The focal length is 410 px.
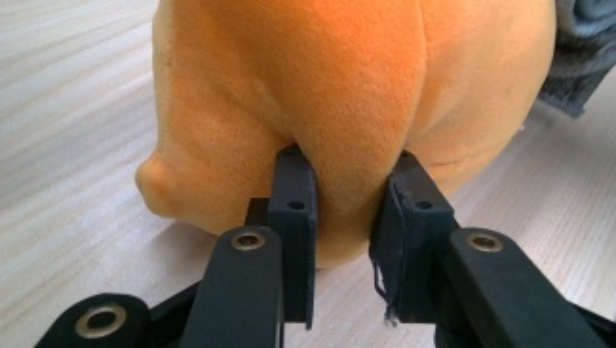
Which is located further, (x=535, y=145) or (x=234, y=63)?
(x=535, y=145)

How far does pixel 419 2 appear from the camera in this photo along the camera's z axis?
7.9 cm

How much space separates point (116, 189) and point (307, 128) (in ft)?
0.329

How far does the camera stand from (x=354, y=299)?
150 mm

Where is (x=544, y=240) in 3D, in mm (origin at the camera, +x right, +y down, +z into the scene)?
(105, 29, 183)

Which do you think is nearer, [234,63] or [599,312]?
[234,63]

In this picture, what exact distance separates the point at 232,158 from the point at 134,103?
0.337 feet

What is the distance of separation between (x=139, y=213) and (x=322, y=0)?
107 mm

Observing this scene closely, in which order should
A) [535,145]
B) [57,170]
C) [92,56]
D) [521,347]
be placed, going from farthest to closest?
[535,145]
[92,56]
[57,170]
[521,347]

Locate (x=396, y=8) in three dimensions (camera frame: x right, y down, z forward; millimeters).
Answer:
(17, -31, 77)

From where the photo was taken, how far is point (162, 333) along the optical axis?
0.064 metres

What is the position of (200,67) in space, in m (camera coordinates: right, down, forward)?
(-0.024, -0.024, 0.090)

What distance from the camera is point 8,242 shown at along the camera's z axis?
0.136 m

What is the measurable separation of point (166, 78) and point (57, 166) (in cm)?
8.8

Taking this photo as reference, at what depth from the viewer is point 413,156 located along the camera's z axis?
98 mm

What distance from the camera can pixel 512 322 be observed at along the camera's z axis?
0.054 meters

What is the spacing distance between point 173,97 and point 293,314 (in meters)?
0.055

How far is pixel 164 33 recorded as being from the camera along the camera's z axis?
91 mm

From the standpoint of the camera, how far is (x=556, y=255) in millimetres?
180

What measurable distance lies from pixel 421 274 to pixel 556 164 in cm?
17.3

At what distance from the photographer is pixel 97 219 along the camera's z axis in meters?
0.147

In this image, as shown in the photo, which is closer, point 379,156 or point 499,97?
point 379,156

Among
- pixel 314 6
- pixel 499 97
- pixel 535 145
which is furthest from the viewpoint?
pixel 535 145
